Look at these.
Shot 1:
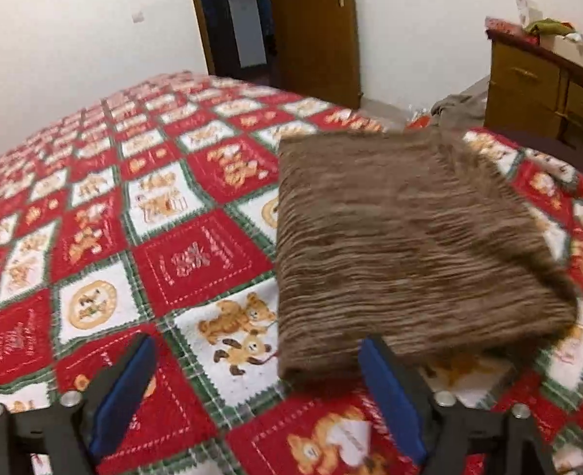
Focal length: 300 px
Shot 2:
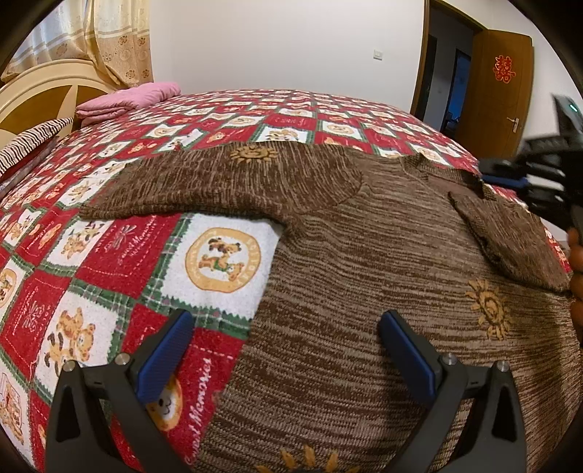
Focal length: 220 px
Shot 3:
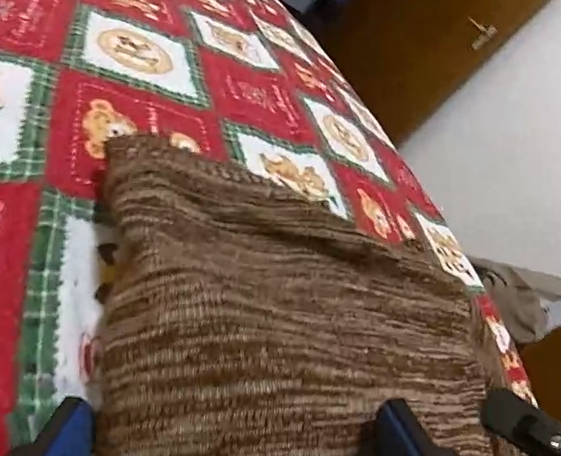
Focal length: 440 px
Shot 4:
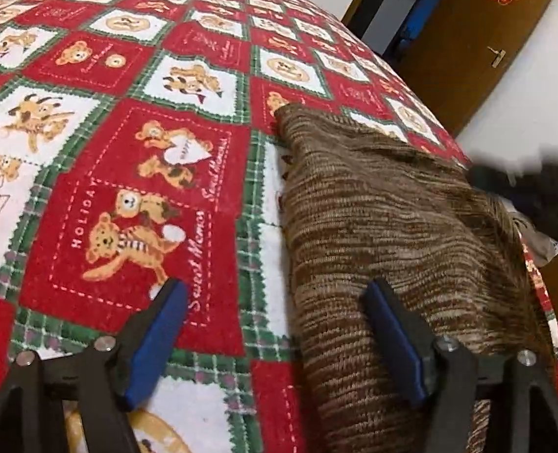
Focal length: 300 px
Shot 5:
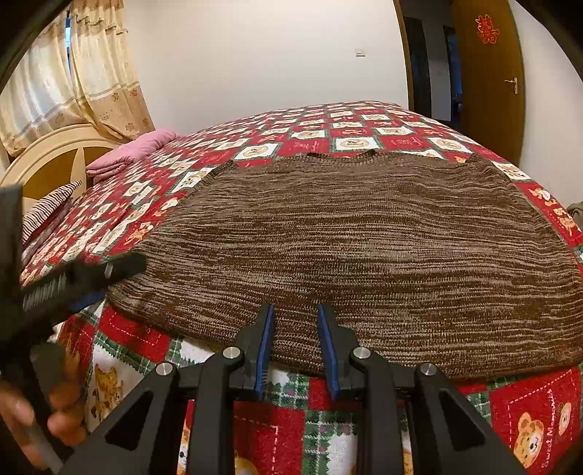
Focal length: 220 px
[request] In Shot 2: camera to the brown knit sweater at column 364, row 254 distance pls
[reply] About 14.3 cm
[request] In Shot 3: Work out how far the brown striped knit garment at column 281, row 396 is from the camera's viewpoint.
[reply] About 10.5 cm
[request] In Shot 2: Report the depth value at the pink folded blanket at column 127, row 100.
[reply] About 70.8 cm
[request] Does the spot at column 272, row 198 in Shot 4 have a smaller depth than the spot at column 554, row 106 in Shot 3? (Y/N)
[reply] Y
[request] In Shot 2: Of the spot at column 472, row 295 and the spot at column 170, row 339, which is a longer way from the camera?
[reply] The spot at column 472, row 295
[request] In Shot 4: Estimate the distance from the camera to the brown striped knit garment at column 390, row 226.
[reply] About 14.0 cm
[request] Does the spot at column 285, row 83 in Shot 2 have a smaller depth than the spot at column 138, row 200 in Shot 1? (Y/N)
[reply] N
